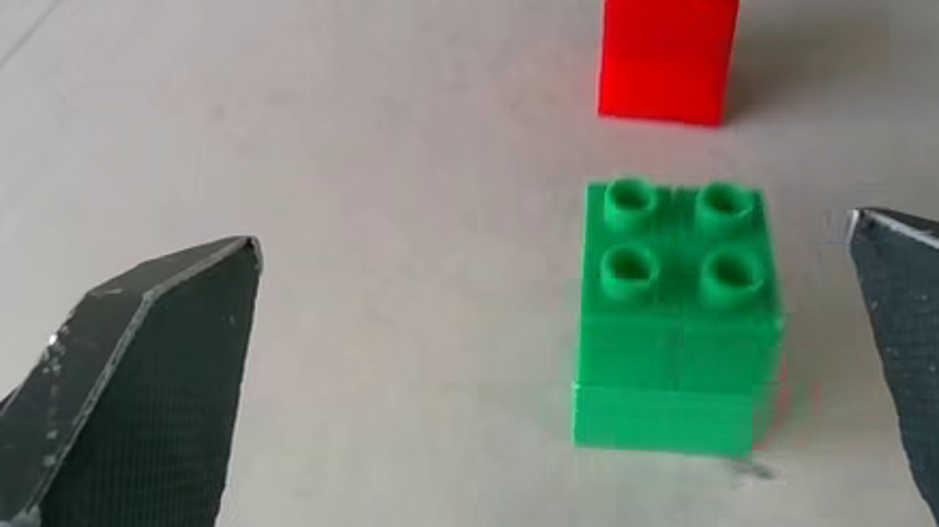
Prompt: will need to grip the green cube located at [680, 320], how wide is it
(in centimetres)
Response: About 3.2 cm

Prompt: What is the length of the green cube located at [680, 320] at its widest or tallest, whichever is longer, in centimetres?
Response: About 4.8 cm

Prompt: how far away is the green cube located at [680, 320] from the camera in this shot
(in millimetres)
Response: About 135 mm

